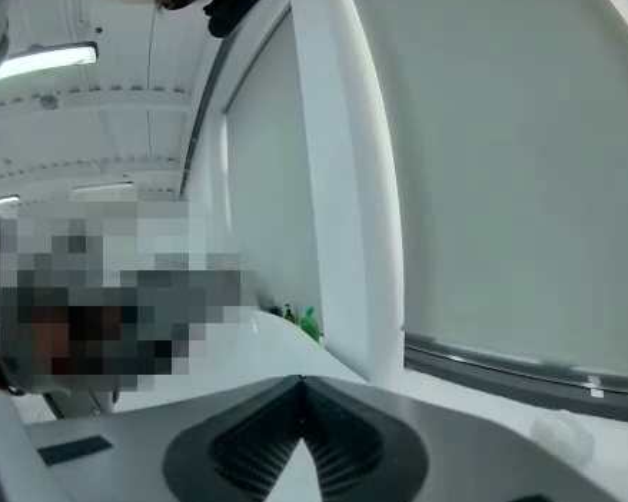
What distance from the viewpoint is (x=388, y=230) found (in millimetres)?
622

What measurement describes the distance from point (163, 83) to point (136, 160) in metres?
1.877

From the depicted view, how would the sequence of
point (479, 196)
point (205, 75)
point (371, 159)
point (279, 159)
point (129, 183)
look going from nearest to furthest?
point (479, 196) → point (371, 159) → point (279, 159) → point (205, 75) → point (129, 183)

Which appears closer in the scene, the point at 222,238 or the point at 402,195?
the point at 402,195

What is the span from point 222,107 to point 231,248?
1.420 meters

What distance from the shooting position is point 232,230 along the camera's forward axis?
6.308 feet

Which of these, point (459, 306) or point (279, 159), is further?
point (279, 159)

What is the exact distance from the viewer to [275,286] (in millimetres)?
1330

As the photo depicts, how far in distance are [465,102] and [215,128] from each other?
85.36 inches

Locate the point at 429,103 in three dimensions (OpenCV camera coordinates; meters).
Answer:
(0.324, -0.415, 0.509)

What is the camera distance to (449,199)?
1.671ft

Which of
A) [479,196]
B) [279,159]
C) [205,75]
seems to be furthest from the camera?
[205,75]

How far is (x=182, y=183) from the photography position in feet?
12.317

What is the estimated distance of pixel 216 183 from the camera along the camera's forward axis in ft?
6.268

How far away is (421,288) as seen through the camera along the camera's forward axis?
592mm

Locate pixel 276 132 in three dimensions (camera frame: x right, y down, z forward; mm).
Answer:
(-211, -692, 1170)

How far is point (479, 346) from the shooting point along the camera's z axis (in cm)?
44.5

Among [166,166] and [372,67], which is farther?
[166,166]

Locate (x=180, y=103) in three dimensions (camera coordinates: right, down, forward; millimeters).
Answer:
(-1360, -1555, 1810)

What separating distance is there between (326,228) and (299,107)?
0.730 m

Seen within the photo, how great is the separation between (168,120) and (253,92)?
164.3cm

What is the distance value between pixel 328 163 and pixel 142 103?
2330 mm

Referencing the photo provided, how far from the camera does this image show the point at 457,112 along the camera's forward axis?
17.92 inches
